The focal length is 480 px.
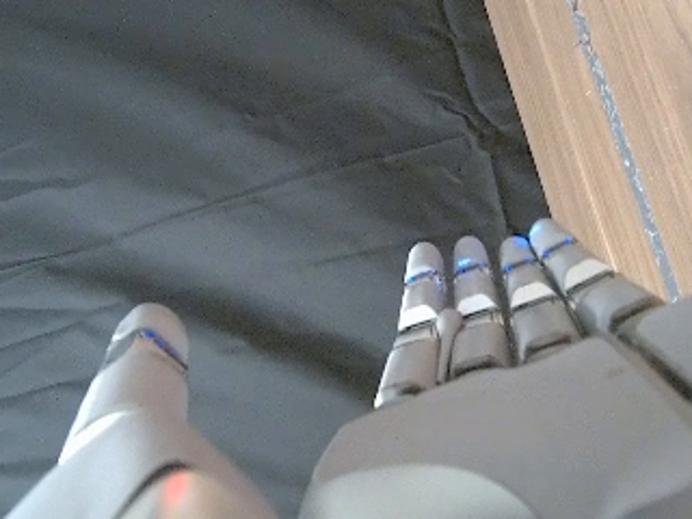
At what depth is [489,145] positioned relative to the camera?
583 mm

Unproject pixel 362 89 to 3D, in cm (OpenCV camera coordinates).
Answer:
(2.4, -20.8, 63.8)

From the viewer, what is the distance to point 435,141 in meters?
0.60

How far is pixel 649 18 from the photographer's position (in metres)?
0.22

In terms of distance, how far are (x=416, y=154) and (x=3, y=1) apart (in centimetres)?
71.4

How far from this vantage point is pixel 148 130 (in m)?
0.72

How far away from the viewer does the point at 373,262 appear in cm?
61.1

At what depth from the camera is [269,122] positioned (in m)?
0.67

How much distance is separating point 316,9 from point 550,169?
0.39 m

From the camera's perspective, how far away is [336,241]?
24.68 inches

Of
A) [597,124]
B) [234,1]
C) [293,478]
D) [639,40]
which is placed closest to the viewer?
[639,40]

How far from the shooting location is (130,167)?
28.47 inches

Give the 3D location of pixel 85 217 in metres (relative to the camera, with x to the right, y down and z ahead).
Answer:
(-0.368, -0.056, 0.734)

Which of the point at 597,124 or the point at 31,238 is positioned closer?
the point at 597,124

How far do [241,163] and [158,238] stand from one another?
0.15m

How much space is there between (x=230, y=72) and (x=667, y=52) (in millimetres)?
596

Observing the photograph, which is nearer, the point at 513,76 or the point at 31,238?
the point at 513,76

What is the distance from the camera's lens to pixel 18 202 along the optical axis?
2.526ft

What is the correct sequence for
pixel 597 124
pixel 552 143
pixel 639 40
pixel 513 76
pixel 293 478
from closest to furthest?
1. pixel 639 40
2. pixel 597 124
3. pixel 552 143
4. pixel 513 76
5. pixel 293 478

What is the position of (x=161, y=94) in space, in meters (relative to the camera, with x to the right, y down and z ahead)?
(-0.262, -0.220, 0.724)

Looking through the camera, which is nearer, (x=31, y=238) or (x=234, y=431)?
(x=234, y=431)

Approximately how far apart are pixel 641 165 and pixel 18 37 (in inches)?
35.77

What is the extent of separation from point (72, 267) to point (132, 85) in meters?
0.26
